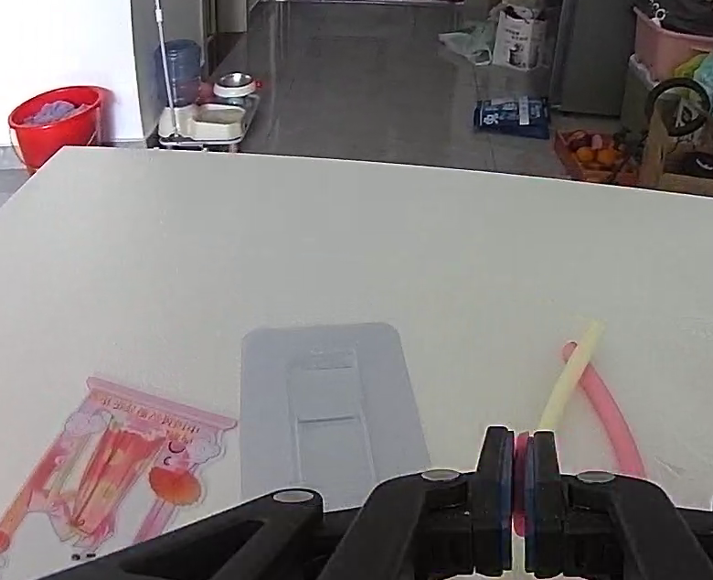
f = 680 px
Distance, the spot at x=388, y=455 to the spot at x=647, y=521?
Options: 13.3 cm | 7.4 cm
13.3 cm
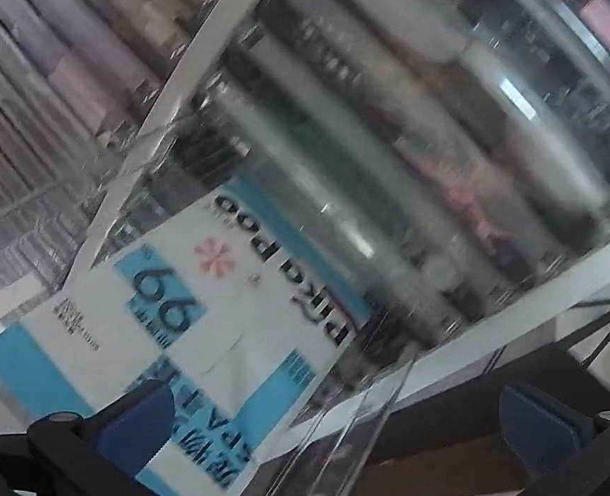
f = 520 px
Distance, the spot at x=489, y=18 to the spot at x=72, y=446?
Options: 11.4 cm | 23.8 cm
23.8 cm
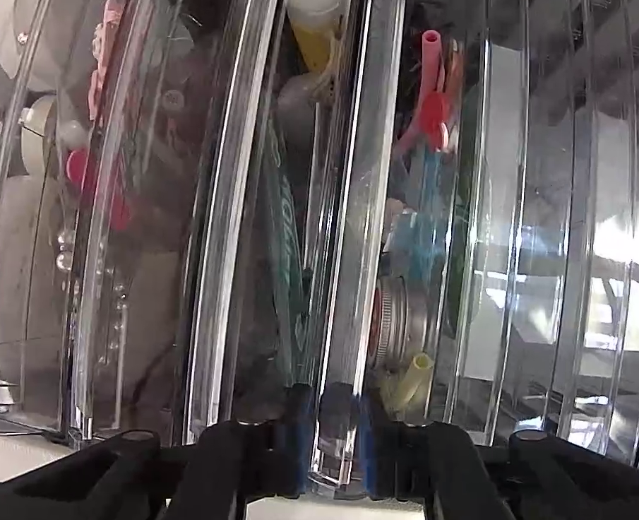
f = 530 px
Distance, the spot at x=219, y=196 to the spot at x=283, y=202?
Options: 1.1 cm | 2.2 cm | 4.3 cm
2.2 cm
